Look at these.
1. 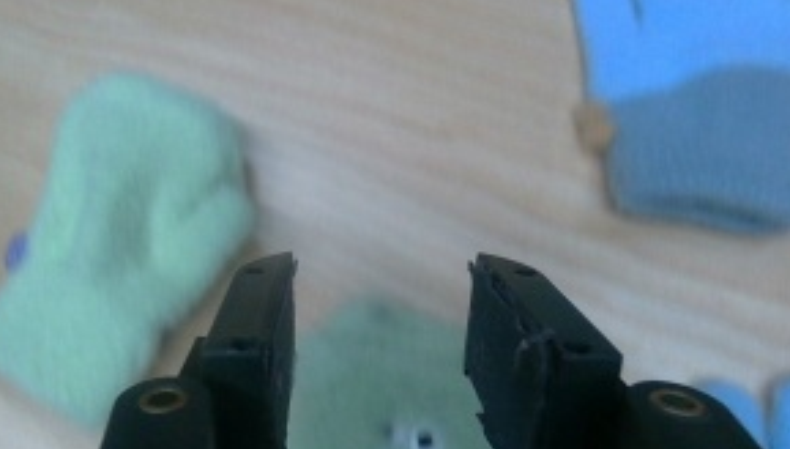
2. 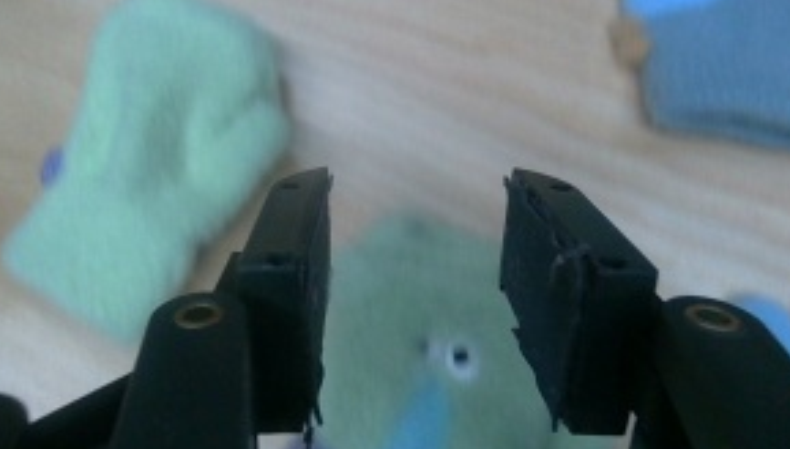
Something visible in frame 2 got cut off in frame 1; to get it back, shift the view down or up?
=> Down.
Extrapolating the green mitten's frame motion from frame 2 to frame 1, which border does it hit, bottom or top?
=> Bottom.
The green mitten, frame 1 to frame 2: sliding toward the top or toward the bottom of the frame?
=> Toward the top.
